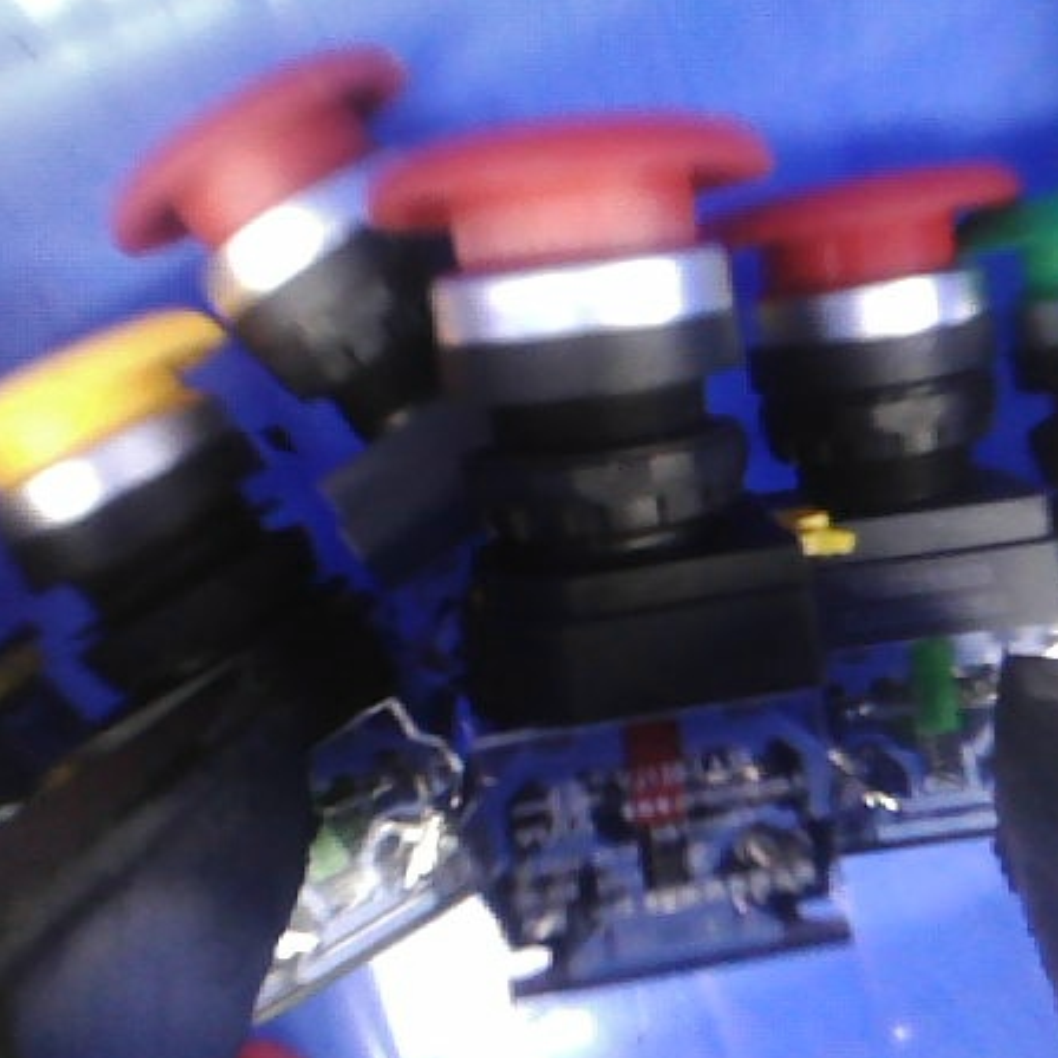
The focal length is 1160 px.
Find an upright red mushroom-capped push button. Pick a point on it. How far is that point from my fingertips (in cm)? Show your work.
Where the fingertips would meet: at (635, 809), depth ~ 11.6 cm
Upright red mushroom-capped push button: at (567, 209), depth ~ 10.0 cm
Ahead = object depth - fingertip depth = 10.0 - 11.6 = -1.6 cm
Right of the fingertips ~ -0.6 cm
Down from the fingertips ~ -5.6 cm
Total distance = sqrt(ahead**2 + right**2 + down**2) = sqrt((-1.6)**2 + (-0.6)**2 + (-5.6)**2) = 5.9 cm
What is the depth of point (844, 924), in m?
0.110
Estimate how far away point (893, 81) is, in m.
0.151
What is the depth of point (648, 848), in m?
0.106
